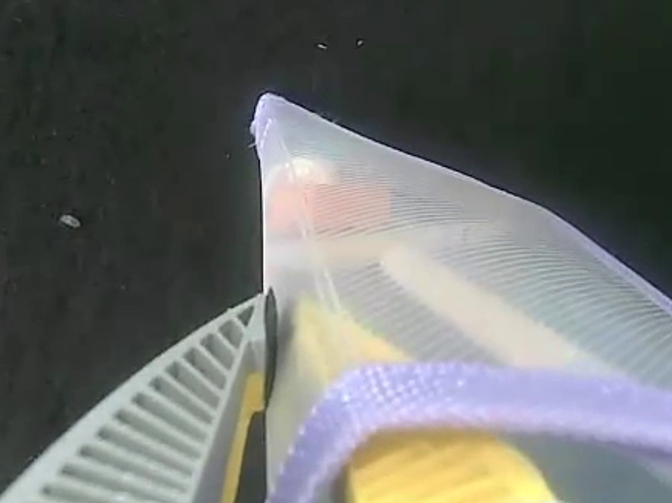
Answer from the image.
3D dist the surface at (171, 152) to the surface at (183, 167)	0.008 m.
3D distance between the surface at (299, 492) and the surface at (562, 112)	0.250 m.
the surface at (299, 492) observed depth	0.092 m.
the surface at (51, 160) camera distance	0.282 m.
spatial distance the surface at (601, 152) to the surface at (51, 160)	0.230 m.
